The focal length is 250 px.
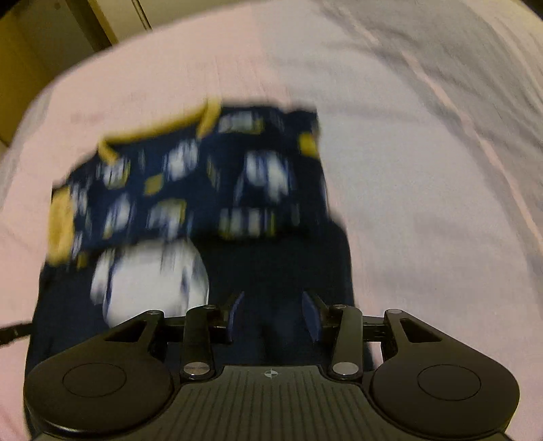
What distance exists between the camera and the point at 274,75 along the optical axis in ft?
1.183

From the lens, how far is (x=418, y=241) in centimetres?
21.3

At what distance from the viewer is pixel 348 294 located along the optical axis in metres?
0.204

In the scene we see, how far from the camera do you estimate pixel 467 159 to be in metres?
0.238

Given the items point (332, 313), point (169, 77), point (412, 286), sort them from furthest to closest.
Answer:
point (169, 77)
point (412, 286)
point (332, 313)

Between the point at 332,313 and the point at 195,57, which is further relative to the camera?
the point at 195,57

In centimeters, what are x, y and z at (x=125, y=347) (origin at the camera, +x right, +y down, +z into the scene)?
(-4.0, 3.3, 6.1)

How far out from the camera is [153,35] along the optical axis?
61.3 cm

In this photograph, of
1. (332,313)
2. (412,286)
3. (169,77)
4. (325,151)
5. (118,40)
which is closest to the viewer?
(332,313)

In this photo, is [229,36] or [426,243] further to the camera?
[229,36]

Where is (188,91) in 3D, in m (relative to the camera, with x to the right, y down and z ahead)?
(-0.131, -0.257, 0.385)

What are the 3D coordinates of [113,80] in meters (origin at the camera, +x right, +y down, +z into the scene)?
(-0.407, -0.421, 0.503)

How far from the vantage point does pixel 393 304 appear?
195 mm

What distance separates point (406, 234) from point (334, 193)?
0.084 metres

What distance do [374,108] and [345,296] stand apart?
262 mm

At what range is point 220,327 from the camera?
3.44 inches

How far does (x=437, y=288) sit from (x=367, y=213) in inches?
4.03

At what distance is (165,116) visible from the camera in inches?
14.38

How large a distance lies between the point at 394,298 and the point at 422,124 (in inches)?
9.56

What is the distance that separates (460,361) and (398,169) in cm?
25.0

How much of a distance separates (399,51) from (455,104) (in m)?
0.178

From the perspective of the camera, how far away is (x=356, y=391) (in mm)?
48
